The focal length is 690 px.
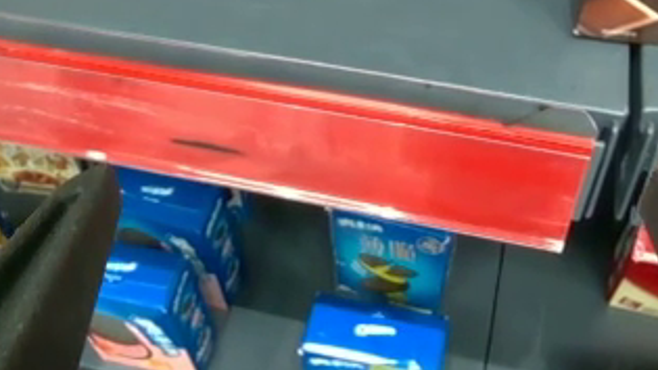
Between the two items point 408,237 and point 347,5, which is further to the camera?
point 408,237

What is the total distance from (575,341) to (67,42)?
497 millimetres

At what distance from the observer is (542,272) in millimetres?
628

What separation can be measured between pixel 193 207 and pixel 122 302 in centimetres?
8.7

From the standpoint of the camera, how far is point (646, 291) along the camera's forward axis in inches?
22.90

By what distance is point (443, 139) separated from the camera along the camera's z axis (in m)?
0.219

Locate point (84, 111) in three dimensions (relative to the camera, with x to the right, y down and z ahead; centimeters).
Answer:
(-9.0, -2.7, 25.3)

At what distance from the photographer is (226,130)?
0.788 feet

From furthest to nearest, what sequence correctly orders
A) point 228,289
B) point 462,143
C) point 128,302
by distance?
1. point 228,289
2. point 128,302
3. point 462,143

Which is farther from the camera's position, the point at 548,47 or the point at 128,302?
the point at 128,302

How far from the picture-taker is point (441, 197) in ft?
0.765

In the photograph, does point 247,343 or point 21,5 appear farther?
point 247,343

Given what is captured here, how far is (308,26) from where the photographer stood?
241 millimetres

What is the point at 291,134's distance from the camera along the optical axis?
234mm

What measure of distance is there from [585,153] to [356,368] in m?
0.308

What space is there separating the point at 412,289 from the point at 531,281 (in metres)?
0.125

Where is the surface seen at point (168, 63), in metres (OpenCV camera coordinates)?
(-0.056, -0.042, 0.242)

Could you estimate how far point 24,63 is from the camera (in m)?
0.246

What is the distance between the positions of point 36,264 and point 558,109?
0.166 metres

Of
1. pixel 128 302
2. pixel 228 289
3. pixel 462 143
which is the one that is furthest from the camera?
pixel 228 289

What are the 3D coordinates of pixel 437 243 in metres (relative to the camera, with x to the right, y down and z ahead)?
(0.083, 0.046, 0.524)

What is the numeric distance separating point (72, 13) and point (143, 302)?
28.4cm

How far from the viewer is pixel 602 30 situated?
224 millimetres
